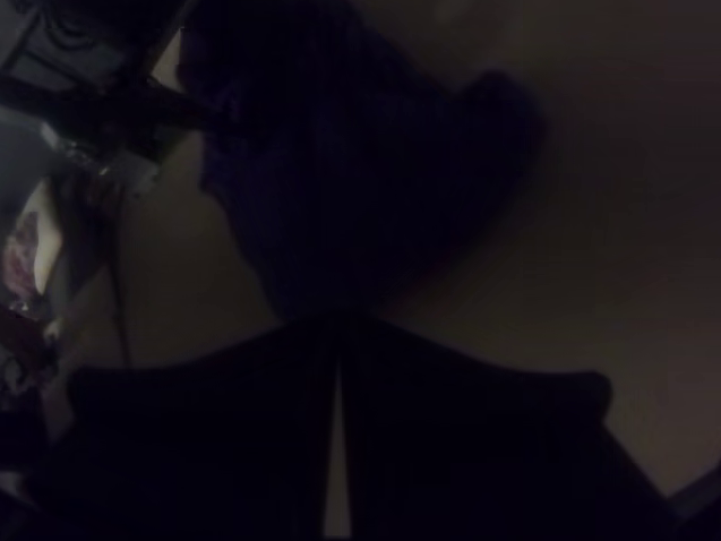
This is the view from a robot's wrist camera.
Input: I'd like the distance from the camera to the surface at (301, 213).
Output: Somewhere near 232 mm.
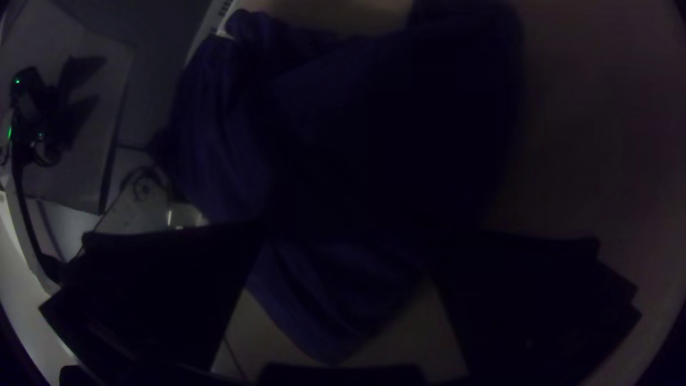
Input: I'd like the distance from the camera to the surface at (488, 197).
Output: Somewhere near 76 mm.
